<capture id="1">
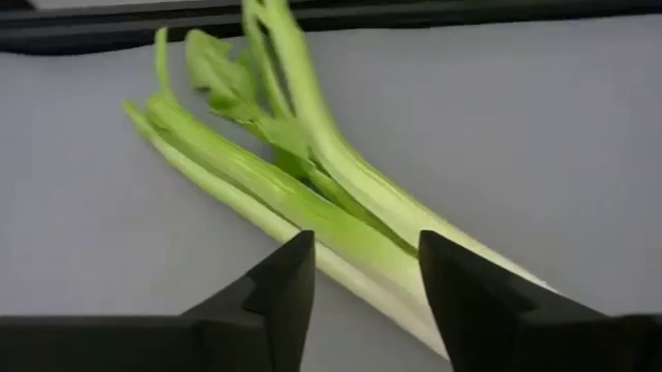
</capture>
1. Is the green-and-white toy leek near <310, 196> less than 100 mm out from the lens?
No
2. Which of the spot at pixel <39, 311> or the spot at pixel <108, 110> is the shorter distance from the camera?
The spot at pixel <39, 311>
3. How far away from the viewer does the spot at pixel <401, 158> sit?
202 mm
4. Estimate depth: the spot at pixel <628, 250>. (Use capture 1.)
196 mm
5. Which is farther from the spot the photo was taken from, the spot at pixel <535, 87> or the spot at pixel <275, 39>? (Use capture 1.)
The spot at pixel <535, 87>
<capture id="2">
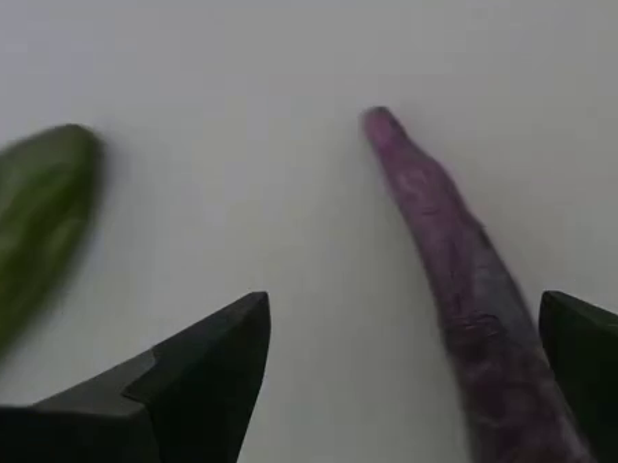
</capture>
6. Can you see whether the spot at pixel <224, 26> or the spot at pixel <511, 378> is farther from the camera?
The spot at pixel <224, 26>
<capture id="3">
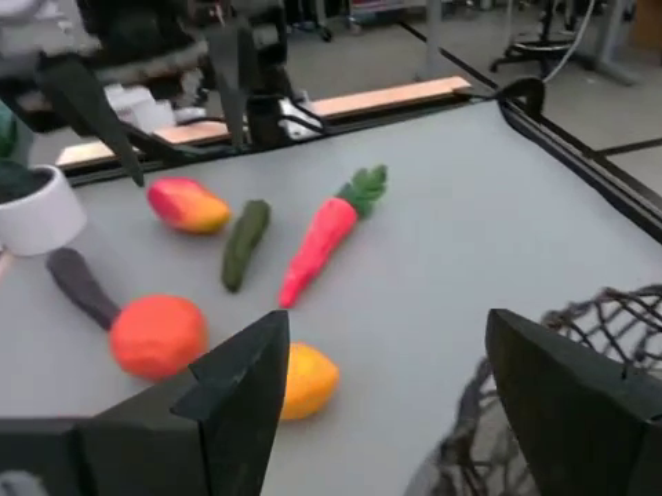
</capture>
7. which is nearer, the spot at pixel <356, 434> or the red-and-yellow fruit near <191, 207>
The spot at pixel <356, 434>
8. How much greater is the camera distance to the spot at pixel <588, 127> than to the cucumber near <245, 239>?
1778 mm
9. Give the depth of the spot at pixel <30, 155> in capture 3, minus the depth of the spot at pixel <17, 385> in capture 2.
372 mm
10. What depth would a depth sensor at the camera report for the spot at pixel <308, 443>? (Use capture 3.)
325 mm
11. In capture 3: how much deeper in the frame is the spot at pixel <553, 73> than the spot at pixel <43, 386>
2374 mm
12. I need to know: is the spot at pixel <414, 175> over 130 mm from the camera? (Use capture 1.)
Yes
